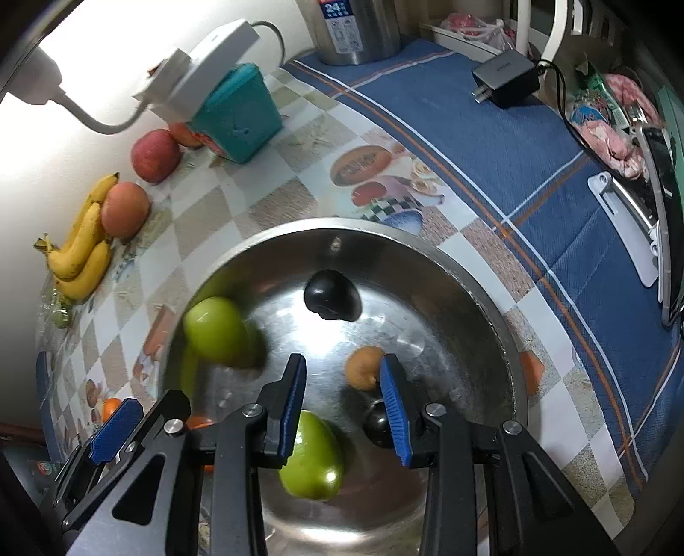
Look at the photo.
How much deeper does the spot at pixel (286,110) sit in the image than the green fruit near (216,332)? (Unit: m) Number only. 0.104
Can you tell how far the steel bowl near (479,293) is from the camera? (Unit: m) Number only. 0.118
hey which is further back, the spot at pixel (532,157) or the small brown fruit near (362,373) spot at pixel (532,157)
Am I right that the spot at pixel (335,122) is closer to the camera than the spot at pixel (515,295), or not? No.
